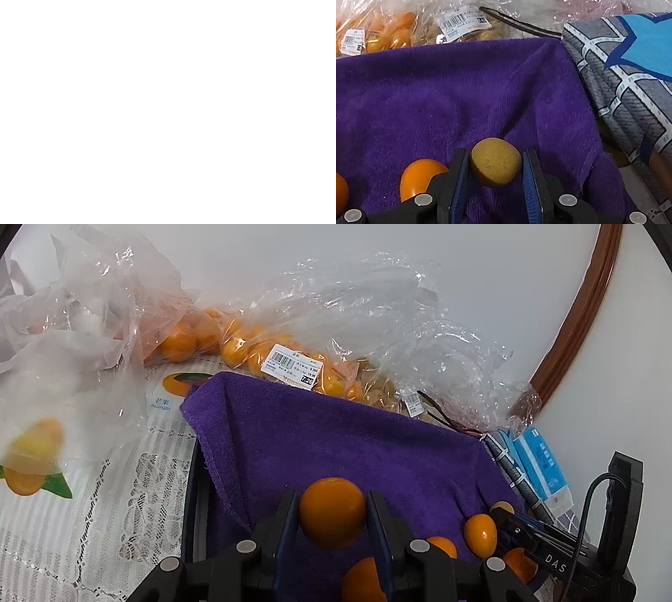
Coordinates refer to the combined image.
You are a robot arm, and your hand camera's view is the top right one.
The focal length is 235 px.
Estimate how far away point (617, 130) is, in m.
0.15
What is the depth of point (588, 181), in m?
0.11
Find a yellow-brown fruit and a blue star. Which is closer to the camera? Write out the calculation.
Yellow-brown fruit: pixel (496, 166), depth ≈ 11.1 cm
Blue star: pixel (665, 50), depth ≈ 16.6 cm
Compare the depths: 11.1 < 16.6
Closer to the camera: yellow-brown fruit
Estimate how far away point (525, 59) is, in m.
0.19
